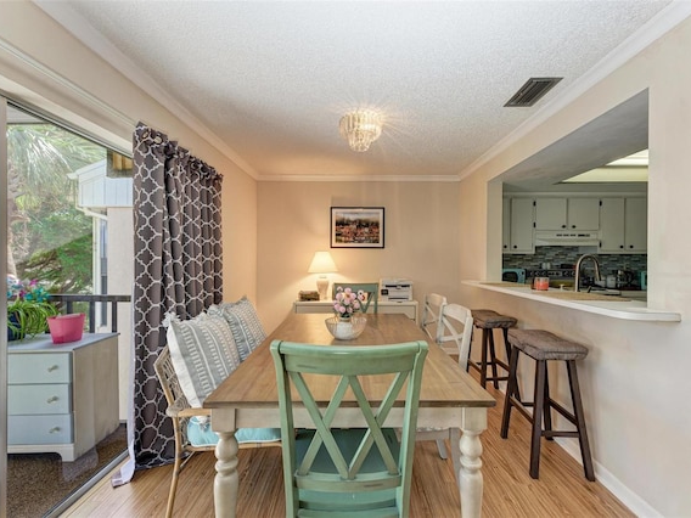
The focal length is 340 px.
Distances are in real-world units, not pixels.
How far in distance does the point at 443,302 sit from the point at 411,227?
2.07m

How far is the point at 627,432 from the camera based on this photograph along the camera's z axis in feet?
5.60

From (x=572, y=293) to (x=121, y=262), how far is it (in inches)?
117

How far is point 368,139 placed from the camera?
2243 millimetres

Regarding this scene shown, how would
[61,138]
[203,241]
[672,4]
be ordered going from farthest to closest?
[203,241]
[61,138]
[672,4]

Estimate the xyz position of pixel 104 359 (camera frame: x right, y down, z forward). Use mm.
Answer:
(-1524, 635, 2163)

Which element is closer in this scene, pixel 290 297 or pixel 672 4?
pixel 672 4

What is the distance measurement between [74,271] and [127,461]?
1.18 meters

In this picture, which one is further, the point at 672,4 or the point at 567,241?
the point at 567,241

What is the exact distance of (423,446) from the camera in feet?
7.37

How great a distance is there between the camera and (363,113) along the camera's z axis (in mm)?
2345

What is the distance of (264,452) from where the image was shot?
220 cm

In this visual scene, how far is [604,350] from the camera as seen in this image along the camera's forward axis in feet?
6.15

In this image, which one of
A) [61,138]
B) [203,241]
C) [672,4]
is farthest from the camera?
[203,241]

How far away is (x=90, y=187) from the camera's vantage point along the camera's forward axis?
2058 millimetres

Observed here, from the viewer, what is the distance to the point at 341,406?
3.92 ft

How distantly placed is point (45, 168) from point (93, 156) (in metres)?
0.36

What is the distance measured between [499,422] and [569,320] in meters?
0.99

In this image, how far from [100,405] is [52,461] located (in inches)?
14.9

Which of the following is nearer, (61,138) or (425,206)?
(61,138)

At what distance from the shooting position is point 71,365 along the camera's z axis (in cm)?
187

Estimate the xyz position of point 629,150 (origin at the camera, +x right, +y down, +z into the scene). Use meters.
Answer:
(2.09, -0.80, 2.40)

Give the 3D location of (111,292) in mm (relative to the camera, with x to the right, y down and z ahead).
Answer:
(-1538, 220, 2249)
